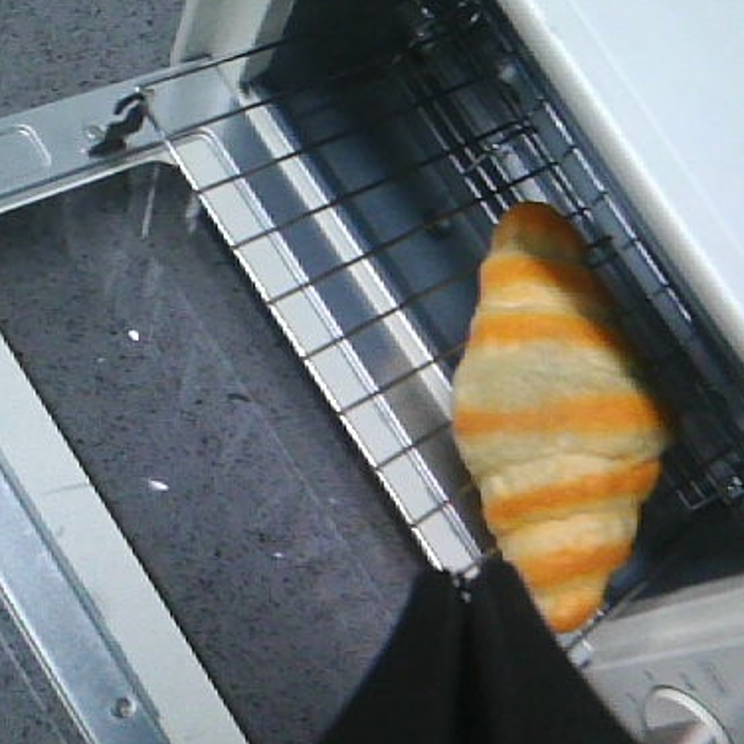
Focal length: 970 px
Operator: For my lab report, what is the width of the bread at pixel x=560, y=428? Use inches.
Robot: Roughly 2.6 in
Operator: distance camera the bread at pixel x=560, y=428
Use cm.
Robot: Roughly 31.2 cm
